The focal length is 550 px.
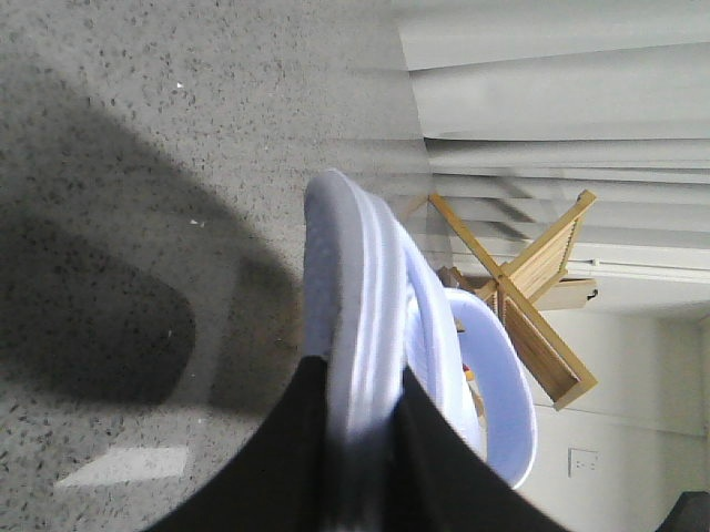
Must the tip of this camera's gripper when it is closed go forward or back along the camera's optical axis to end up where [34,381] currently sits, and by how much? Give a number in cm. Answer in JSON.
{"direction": "forward", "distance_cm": 6.4}

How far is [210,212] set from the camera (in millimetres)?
276

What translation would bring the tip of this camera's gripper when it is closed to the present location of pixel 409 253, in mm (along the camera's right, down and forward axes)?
(16, -30, 36)

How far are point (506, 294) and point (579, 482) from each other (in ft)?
3.843

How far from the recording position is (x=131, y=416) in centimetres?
22.7

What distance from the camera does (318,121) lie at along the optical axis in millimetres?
416

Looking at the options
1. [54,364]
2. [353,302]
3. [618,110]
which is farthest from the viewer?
[618,110]

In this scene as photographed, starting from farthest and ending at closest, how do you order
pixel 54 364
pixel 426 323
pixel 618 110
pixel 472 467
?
1. pixel 618 110
2. pixel 54 364
3. pixel 426 323
4. pixel 472 467

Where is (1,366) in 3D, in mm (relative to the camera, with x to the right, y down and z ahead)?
(-107, 37, 168)

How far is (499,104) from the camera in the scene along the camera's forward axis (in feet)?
2.576

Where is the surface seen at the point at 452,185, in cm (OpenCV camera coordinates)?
(19.3, -11.7, 109.3)

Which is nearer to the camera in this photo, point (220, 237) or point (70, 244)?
point (70, 244)

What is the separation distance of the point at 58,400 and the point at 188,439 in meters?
0.093

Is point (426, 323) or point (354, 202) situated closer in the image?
point (354, 202)

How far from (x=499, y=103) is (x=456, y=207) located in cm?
41.8

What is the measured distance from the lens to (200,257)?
0.886 ft

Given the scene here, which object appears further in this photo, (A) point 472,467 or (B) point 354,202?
(B) point 354,202

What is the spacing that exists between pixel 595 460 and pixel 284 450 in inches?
76.74

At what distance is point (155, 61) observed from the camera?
0.228 m

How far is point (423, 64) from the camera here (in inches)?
28.31

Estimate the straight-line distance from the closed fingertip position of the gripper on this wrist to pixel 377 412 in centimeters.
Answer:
2.5

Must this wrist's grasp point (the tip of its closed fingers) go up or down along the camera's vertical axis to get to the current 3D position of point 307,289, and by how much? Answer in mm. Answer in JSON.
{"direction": "up", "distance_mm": 21}

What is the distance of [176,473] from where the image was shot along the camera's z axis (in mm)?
263

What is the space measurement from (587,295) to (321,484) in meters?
1.677

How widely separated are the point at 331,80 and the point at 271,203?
0.143m

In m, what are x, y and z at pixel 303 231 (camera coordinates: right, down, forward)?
(-0.038, -0.010, 0.401)

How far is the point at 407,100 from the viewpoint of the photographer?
73.7 cm
